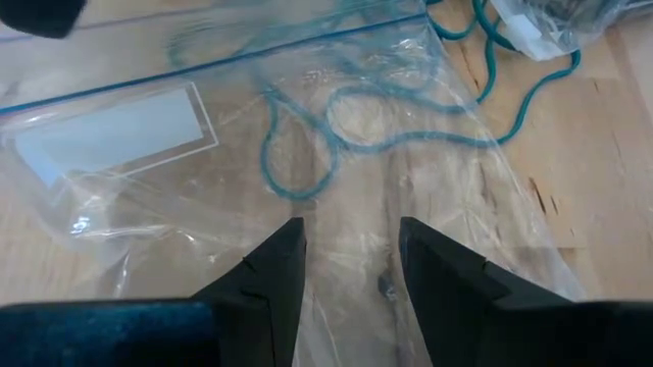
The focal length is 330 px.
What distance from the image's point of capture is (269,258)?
0.075 metres

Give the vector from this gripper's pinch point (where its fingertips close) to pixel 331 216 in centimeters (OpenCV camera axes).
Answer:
(-0.9, -0.6, 1.0)

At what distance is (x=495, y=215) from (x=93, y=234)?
14.3cm

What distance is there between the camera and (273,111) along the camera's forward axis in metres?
0.133

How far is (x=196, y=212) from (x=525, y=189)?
12.7 cm

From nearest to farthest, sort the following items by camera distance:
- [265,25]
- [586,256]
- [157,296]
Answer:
[157,296], [586,256], [265,25]

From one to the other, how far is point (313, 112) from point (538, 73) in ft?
0.359

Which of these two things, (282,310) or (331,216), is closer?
(282,310)

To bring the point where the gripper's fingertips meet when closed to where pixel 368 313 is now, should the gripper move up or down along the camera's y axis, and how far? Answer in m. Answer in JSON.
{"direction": "down", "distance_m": 0.025}

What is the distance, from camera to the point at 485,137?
0.139 m

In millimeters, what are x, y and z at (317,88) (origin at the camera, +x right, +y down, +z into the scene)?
(-3, -39, 139)

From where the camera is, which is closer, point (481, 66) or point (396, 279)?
point (396, 279)

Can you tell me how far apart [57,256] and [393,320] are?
11.0 cm

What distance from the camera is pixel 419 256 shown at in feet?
0.292

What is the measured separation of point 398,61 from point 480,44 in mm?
44

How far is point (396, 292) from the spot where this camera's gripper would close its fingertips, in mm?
23

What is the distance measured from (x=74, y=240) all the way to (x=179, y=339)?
0.317ft

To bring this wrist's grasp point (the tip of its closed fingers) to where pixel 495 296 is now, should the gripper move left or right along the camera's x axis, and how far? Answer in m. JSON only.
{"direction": "right", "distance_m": 0.021}

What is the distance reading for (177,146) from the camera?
0.403 feet

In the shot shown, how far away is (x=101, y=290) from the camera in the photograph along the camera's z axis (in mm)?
103

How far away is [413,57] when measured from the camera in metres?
0.150

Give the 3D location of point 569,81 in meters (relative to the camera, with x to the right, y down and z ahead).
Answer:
(0.116, -0.048, 0.156)

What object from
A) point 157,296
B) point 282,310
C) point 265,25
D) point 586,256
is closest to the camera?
point 282,310

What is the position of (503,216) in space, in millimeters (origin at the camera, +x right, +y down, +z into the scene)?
(68, 13, 127)

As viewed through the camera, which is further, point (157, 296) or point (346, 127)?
point (346, 127)

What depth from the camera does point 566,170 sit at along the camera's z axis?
0.452ft

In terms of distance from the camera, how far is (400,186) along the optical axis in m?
0.127
